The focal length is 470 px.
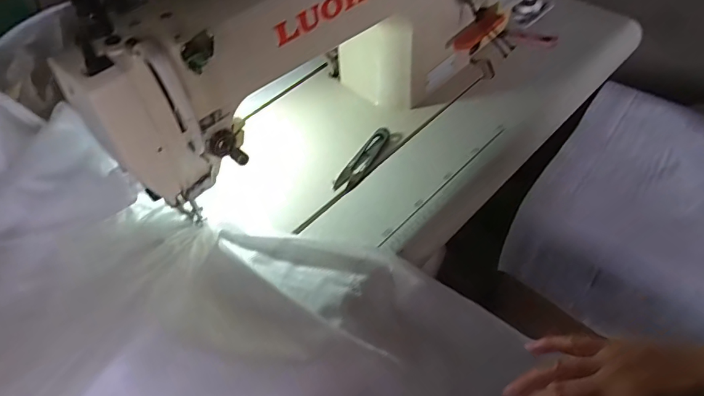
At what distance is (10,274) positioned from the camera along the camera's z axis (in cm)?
33.6

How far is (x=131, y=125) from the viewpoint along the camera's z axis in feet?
1.094

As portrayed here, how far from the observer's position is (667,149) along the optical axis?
30.66 inches

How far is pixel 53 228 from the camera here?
377 mm

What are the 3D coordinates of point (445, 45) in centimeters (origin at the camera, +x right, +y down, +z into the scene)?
(11.3, -18.6, 58.3)

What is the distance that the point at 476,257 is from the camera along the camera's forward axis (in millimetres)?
1199

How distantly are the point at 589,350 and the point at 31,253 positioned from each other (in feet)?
1.510

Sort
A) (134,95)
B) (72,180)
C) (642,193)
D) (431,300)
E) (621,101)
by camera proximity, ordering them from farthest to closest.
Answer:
(621,101), (642,193), (431,300), (72,180), (134,95)

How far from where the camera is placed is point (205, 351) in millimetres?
350

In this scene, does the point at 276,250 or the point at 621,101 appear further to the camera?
the point at 621,101

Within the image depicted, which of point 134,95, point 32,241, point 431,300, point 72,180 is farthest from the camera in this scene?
point 431,300

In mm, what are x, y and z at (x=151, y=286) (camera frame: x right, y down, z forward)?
(-162, 71, 373)

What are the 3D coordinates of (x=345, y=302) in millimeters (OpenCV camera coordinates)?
(-7, 98, 438)

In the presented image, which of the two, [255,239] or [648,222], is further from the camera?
[648,222]

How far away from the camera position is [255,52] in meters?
0.376

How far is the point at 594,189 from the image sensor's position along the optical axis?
77.4cm

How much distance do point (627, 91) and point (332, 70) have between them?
61.0 cm

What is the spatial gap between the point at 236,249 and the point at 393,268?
160 mm

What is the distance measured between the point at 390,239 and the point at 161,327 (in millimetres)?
232

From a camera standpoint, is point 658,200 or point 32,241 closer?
point 32,241

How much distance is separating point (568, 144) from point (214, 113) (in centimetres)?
65.9

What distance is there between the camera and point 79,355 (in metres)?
0.306

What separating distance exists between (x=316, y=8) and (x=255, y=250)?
0.237 metres
